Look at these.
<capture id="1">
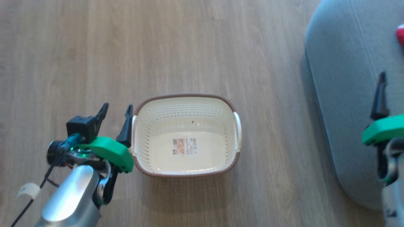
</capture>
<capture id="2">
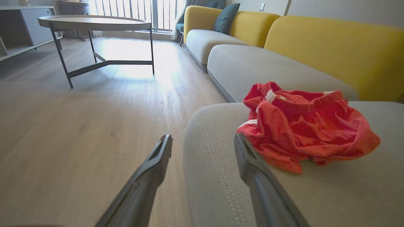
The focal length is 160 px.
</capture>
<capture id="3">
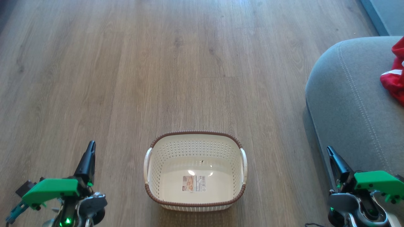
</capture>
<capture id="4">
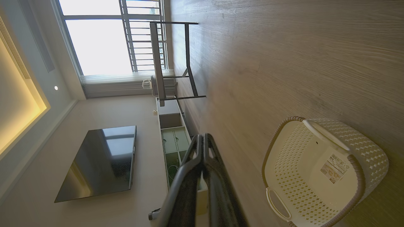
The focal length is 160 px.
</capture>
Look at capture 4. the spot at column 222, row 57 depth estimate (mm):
1271
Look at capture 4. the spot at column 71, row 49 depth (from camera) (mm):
3033
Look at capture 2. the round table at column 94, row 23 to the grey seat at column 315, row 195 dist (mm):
1313
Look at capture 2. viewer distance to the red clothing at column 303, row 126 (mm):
260
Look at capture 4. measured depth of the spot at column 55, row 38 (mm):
2674
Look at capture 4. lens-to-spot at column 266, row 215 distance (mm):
806
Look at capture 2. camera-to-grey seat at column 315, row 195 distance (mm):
227
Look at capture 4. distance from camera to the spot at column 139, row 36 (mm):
3264
